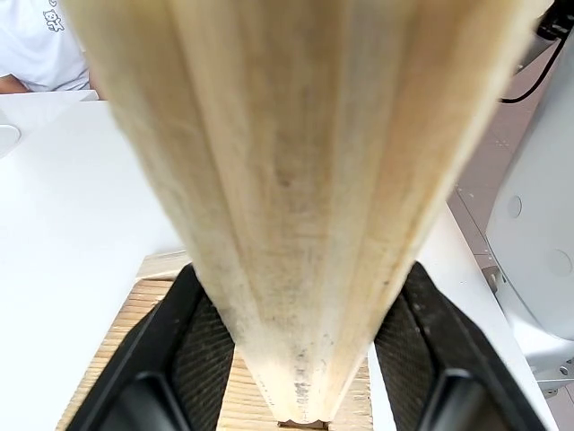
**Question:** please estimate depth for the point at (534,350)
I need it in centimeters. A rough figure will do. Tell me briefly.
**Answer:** The depth of the point at (534,350) is 26 centimeters.

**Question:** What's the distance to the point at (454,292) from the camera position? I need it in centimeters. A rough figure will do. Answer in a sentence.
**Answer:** Along the camera's viewing axis, the point at (454,292) is 30 centimeters out.

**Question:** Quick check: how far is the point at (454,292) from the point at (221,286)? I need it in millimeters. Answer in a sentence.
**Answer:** The segment joining the point at (454,292) and the point at (221,286) has a length of 307 millimeters.

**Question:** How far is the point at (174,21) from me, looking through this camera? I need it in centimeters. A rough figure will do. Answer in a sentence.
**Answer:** The z-distance from the camera to the point at (174,21) is 3 centimeters.

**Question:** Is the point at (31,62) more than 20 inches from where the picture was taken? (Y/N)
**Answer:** Y

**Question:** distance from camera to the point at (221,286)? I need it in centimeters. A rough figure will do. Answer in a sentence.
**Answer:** The estimated depth of the point at (221,286) from the camera is 6 centimeters.

